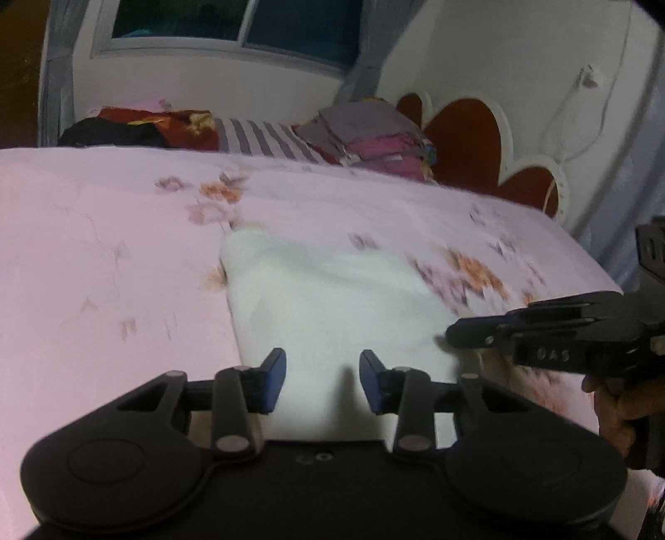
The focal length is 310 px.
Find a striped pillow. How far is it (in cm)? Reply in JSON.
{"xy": [248, 137], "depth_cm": 139.1}
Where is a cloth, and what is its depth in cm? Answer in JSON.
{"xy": [326, 306], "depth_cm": 22.4}
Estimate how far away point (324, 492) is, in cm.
4.8
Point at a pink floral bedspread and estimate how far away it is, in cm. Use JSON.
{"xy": [114, 297], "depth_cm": 20.9}
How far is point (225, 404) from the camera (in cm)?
7.8
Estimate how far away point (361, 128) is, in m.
1.456
